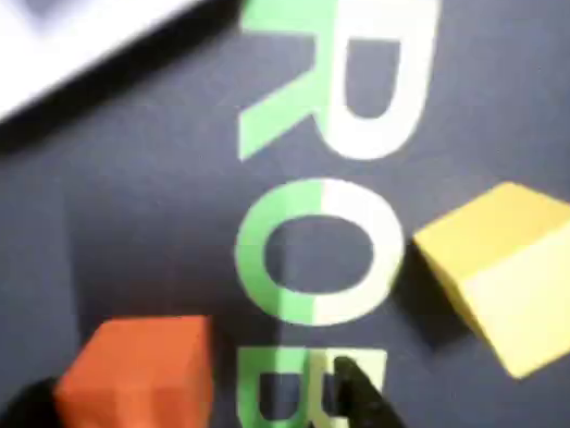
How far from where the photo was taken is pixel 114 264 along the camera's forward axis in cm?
9.9

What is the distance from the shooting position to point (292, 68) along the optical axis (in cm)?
8.7

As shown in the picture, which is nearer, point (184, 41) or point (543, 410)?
point (184, 41)

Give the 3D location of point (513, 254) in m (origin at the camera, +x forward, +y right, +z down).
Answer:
(0.072, 0.043, 0.008)

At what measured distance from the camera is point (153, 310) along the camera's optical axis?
10.3cm

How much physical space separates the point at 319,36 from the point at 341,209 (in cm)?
4.1

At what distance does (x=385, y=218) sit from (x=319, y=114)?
0.104 ft

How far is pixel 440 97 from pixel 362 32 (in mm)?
24

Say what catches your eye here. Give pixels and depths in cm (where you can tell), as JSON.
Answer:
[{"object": "pale tray", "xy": [37, 70], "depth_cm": 7.3}, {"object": "orange block", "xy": [139, 395]}]

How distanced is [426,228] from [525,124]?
0.04 meters

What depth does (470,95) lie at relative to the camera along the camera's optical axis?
92 millimetres

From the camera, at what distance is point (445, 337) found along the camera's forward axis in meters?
0.11

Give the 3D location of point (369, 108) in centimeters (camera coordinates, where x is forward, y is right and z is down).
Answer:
(9.1, 2.0, -2.5)

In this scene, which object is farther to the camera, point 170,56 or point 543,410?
point 543,410

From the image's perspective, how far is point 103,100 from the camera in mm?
85

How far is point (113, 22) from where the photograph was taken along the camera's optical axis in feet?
0.23

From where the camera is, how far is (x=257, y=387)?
0.367 feet
